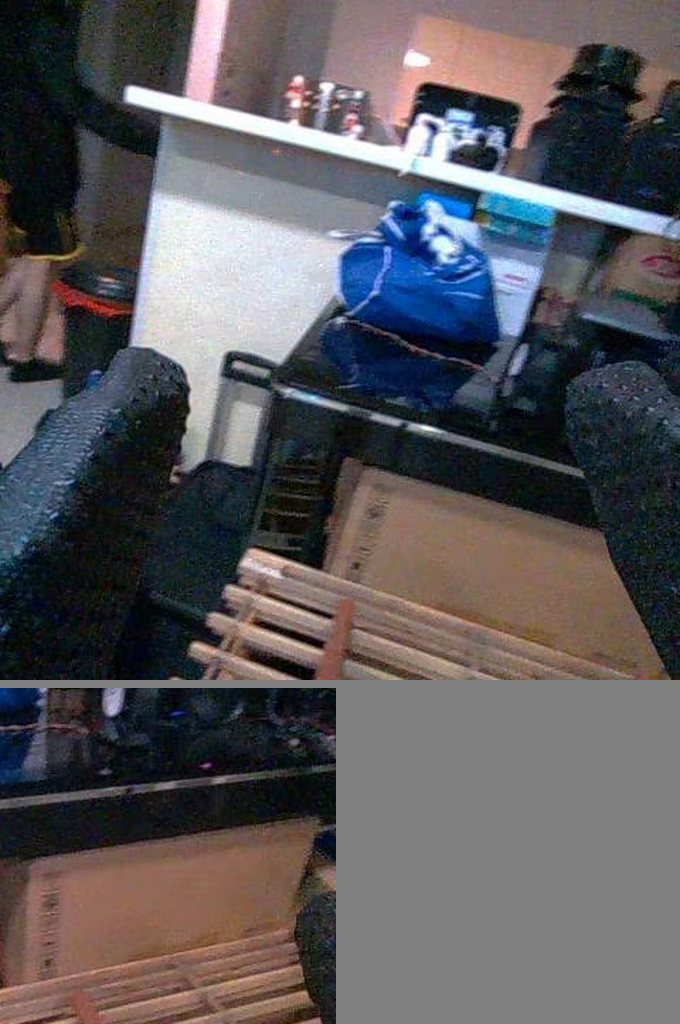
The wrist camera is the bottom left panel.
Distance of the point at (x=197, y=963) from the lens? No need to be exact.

approx. 78 centimetres

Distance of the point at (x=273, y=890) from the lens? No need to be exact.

approx. 92 centimetres

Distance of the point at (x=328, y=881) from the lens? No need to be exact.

approx. 102 centimetres

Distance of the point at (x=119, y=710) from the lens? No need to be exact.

approx. 79 centimetres

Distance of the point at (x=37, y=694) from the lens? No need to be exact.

approx. 102 centimetres

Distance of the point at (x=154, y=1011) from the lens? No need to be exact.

approx. 68 centimetres

